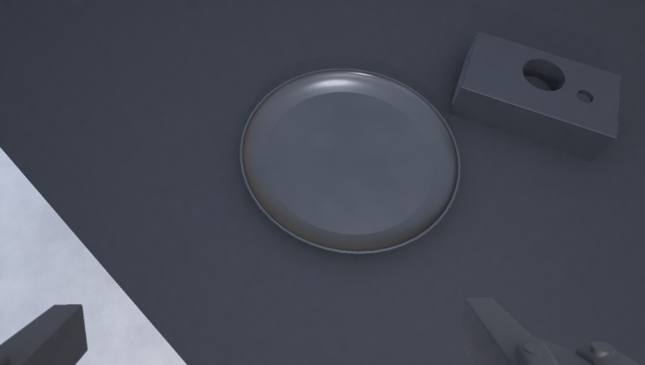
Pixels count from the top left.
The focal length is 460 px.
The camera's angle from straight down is 30°.
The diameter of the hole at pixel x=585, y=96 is 1.4cm.
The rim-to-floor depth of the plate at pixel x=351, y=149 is 1.0cm.
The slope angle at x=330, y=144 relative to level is 0°.
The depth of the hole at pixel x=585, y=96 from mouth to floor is 0.4cm.
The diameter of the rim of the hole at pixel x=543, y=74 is 3.6cm.
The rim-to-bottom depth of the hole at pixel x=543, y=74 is 2.1cm.
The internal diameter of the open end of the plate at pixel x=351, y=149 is 16.6cm.
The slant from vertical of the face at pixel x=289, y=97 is 69°.
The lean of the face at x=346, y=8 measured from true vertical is 90°.
